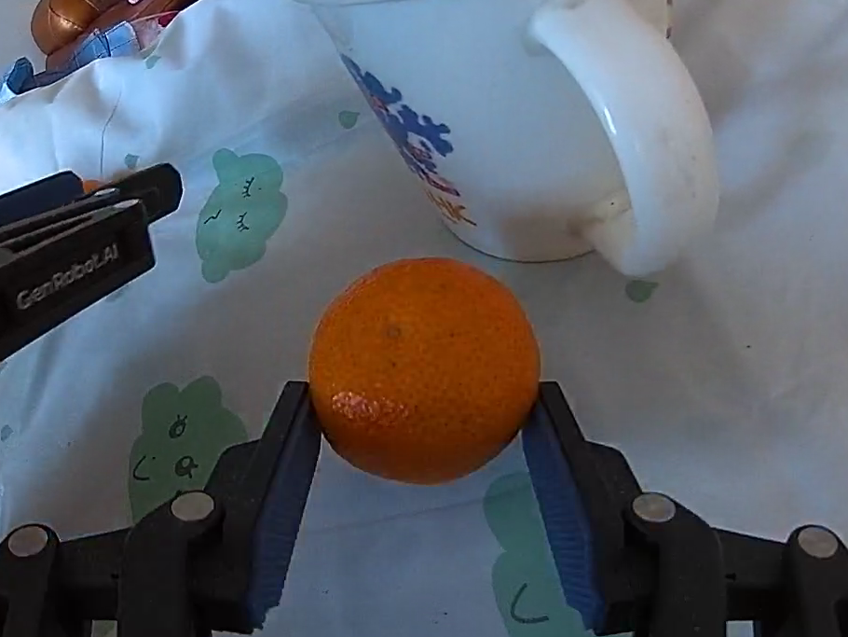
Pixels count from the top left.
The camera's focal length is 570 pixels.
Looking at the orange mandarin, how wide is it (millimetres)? 45
